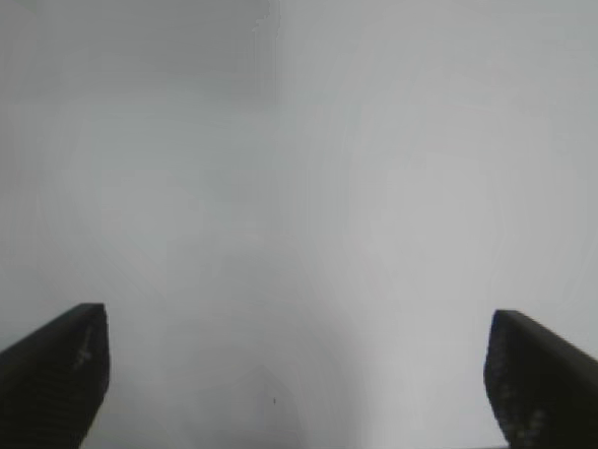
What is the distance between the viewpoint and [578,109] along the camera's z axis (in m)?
0.266

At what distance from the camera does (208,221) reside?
0.275m

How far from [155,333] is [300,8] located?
7.48 inches

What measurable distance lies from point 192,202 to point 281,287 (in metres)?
0.069

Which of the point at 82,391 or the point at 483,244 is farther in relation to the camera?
the point at 483,244

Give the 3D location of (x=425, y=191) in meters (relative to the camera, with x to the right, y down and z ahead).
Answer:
(0.067, -0.018, 0.276)

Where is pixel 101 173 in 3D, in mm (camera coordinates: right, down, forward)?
(-100, -26, 263)

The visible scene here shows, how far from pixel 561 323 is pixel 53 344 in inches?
11.49

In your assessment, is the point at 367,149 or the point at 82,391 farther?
the point at 367,149

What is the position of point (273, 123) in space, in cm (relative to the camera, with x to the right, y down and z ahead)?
(-1.3, -5.0, 25.6)

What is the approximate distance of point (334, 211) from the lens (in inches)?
10.90

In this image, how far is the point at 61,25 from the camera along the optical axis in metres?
0.238

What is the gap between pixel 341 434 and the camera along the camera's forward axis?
0.327m

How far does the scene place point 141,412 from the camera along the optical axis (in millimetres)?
315

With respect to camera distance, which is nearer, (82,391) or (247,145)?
(82,391)

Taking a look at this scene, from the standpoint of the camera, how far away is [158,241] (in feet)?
0.911

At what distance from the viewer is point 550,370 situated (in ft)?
0.319

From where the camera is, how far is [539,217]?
28.5 cm

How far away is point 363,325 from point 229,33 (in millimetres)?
174

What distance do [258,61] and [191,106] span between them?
39 millimetres

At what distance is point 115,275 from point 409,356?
0.570ft
